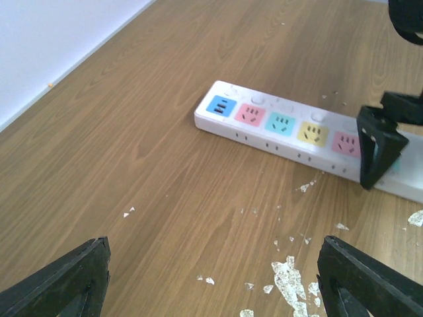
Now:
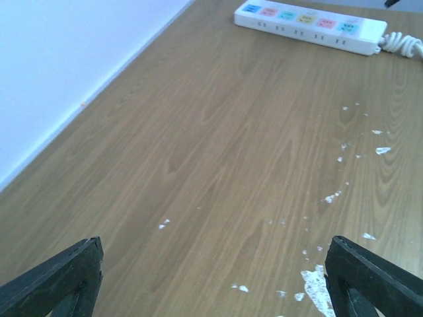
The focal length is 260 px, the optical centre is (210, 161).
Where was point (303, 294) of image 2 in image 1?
[272, 286]
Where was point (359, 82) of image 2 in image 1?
[339, 71]
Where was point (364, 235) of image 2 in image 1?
[338, 225]
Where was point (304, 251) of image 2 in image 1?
[275, 242]
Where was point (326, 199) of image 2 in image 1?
[300, 188]
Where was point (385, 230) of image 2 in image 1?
[359, 220]
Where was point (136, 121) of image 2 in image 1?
[106, 104]
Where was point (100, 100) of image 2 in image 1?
[69, 81]
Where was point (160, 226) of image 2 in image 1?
[125, 215]
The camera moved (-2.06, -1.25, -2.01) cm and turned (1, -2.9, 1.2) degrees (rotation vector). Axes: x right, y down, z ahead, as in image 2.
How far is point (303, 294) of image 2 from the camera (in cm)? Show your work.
In image 1: (272, 286)
Lens distortion: small
Corrected for the turn = (272, 286) rotated by (-1, 2.9, -1.2) degrees = (289, 292)
Shift in x = 289 - 303 = -14 px
Pixels from centre = 289 - 210 = 79 px
Depth = (focal length · move right - pixels from centre · move ahead) / shift = (260 · (-2.06) - 79 · (-2.01)) / (-14) = (-535.6 - (-158.79)) / (-14) = -376.81 / (-14) = 26.9 cm
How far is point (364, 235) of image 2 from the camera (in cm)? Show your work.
In image 1: (338, 225)
Lens distortion: small
Corrected for the turn = (338, 225) rotated by (-1, 2.9, -1.2) degrees = (357, 229)
Shift in x = 357 - 364 = -7 px, too small to triangulate
Estimated depth ≈ 29.9 cm
